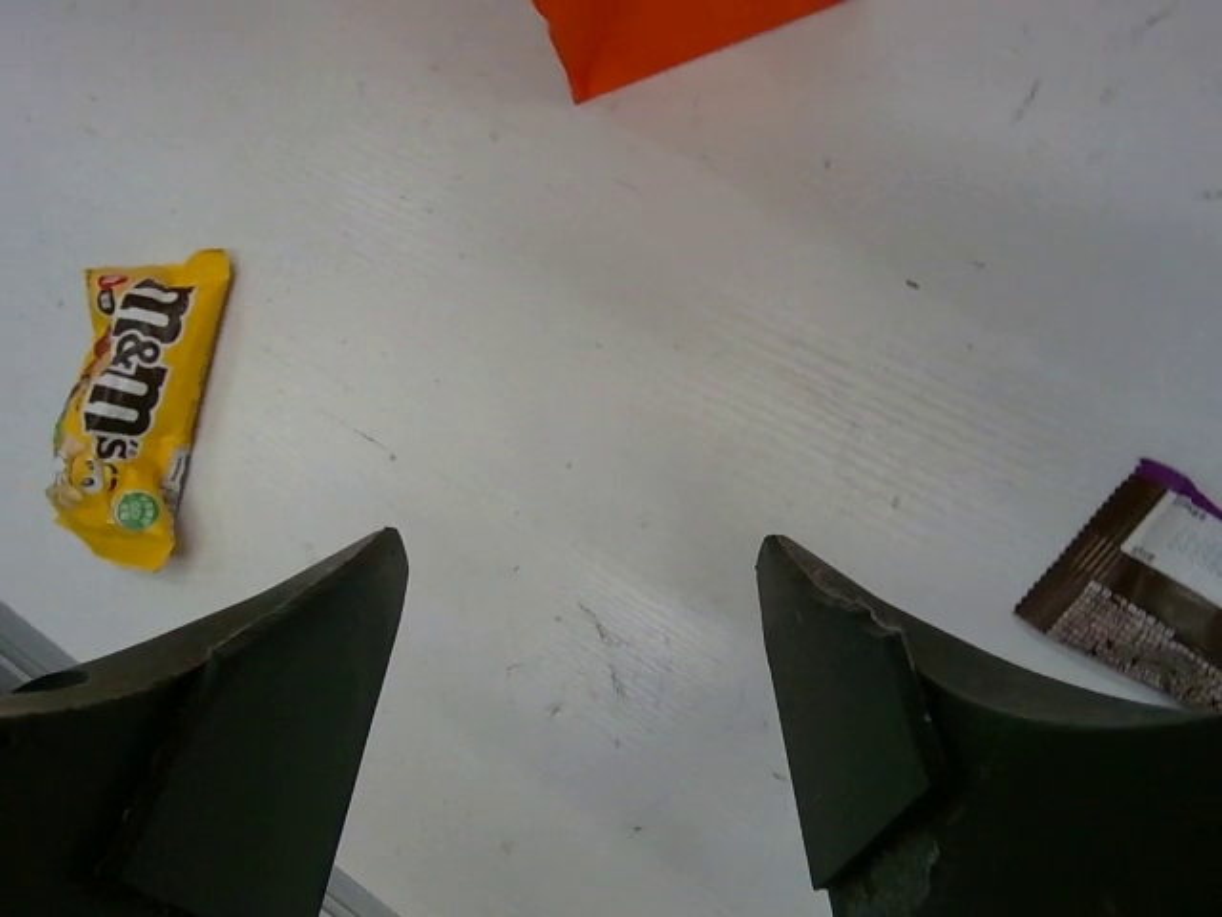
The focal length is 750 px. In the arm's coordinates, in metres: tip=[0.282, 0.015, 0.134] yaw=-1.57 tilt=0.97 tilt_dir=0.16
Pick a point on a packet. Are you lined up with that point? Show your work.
Packet: at (1131, 597)
Spot straight below the gripper: (671, 537)
Offset right in the picture ≈ 0.142 m
Offset up in the picture ≈ -0.016 m
Picture right, in the arm's axes = (cos(yaw), sin(yaw)) = (cos(-1.57), sin(-1.57)) = (0.001, -1.000)
Picture up, in the arm's axes = (-sin(yaw), cos(yaw)) = (1.000, 0.001)
Move = offset right × picture right + offset up × picture up = 0.142 × (0.001, -1.000) + (-0.016) × (1.000, 0.001) = (-0.016, -0.142) m
Target = tip + move = (0.282, 0.015) + (-0.016, -0.142) = (0.266, -0.127) m
Distance to move = √((-0.016)² + (-0.142)²) = 0.143 m
Lined up (within 0.02 m)? 0.143 ≥ 0.02, so no
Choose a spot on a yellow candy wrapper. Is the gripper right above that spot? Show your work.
Yellow candy wrapper: at (125, 430)
Spot straight below the gripper: (671, 537)
Offset right in the picture ≈ -0.217 m
Offset up in the picture ≈ 0.040 m
Picture right, in the arm's axes = (cos(yaw), sin(yaw)) = (cos(-1.57), sin(-1.57)) = (0.001, -1.000)
Picture up, in the arm's axes = (-sin(yaw), cos(yaw)) = (1.000, 0.001)
Move = offset right × picture right + offset up × picture up = -0.217 × (0.001, -1.000) + 0.040 × (1.000, 0.001) = (0.040, 0.217) m
Target = tip + move = (0.282, 0.015) + (0.040, 0.217) = (0.322, 0.232) m
Distance to move = √(0.040² + 0.217²) = 0.221 m
Lined up (within 0.02 m)? 0.221 ≥ 0.02, so no
